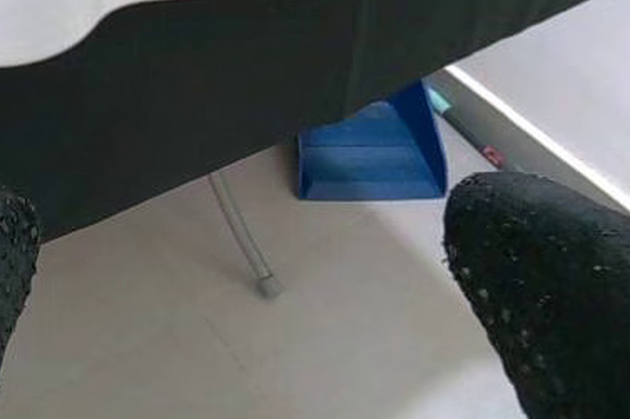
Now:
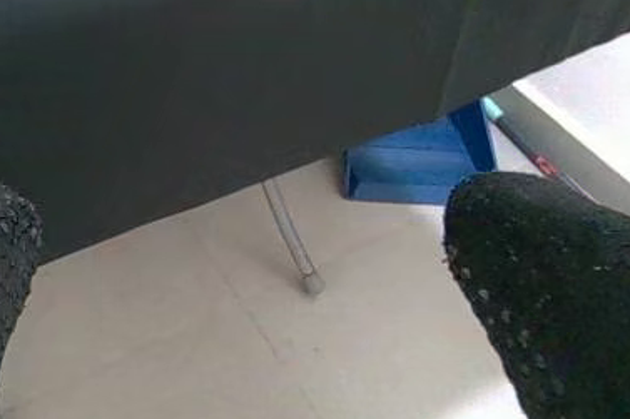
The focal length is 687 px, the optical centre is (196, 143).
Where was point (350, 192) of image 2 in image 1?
[303, 193]
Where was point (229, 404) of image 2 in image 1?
[190, 414]
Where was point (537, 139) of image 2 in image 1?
[484, 130]
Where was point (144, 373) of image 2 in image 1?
[103, 388]
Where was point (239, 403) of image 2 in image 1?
[200, 412]
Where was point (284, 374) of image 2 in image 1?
[245, 380]
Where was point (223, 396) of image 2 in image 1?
[183, 406]
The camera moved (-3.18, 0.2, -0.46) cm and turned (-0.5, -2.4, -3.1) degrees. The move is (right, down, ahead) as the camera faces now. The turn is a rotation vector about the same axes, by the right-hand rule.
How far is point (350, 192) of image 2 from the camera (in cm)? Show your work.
In image 1: (303, 193)
Lens distortion: small
Corrected for the turn = (303, 193) rotated by (0.5, 2.4, 3.1) degrees = (330, 194)
Disparity in x = 330 - 350 = -20 px
Pixels from centre = 330 - 196 = 134 px
Depth = (focal length · move right - pixels from centre · move ahead) / disparity = (687 · (-3.18) - 134 · (-0.46)) / (-20) = (-2184.66 - (-61.64)) / (-20) = -2123.02 / (-20) = 106.2 cm
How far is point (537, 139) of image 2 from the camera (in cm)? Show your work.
In image 1: (484, 130)
Lens distortion: small
Corrected for the turn = (484, 130) rotated by (0.5, 2.4, 3.1) degrees = (519, 140)
Disparity in x = 519 - 537 = -18 px
Pixels from centre = 519 - 196 = 323 px
Depth = (focal length · move right - pixels from centre · move ahead) / disparity = (687 · (-3.18) - 323 · (-0.46)) / (-18) = (-2184.66 - (-148.58)) / (-18) = -2036.08 / (-18) = 113.1 cm
